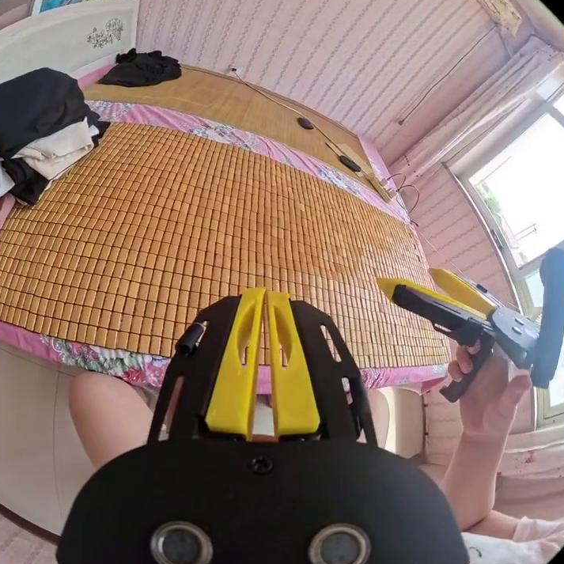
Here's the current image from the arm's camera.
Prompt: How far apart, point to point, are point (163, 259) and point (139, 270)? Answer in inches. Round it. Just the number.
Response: 3

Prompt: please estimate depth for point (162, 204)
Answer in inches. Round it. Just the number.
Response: 24

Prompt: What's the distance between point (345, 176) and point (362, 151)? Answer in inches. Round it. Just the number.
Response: 27

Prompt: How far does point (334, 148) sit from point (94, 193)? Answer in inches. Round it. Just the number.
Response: 55

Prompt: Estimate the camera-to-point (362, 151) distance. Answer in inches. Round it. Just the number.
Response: 63

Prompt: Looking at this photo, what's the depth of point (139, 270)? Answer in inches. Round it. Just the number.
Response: 20

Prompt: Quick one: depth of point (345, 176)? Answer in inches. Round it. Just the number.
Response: 48

